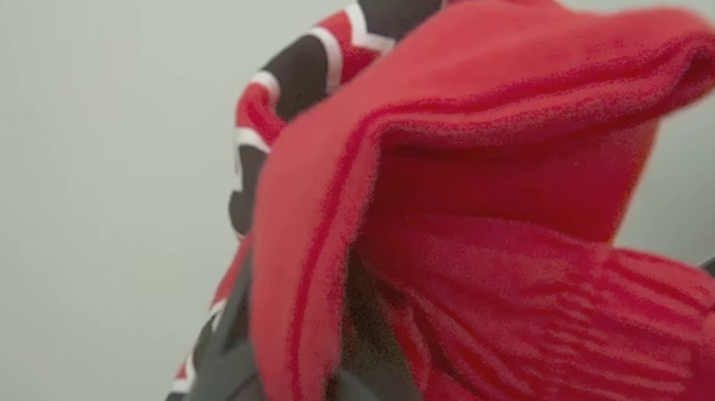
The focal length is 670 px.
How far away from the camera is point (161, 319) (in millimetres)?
612

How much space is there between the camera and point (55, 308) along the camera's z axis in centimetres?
57.2

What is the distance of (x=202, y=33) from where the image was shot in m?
0.561

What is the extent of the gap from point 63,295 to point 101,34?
0.763 feet

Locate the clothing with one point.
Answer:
(531, 257)

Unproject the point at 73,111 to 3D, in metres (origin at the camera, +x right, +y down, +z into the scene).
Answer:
(-0.239, -0.075, 0.539)

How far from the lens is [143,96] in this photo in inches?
21.89

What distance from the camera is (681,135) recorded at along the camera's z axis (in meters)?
0.790

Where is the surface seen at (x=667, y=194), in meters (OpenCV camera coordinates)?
(0.369, -0.007, 0.806)

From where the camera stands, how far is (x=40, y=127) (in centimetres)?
53.2

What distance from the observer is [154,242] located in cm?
59.0

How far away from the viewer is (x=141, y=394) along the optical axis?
622mm
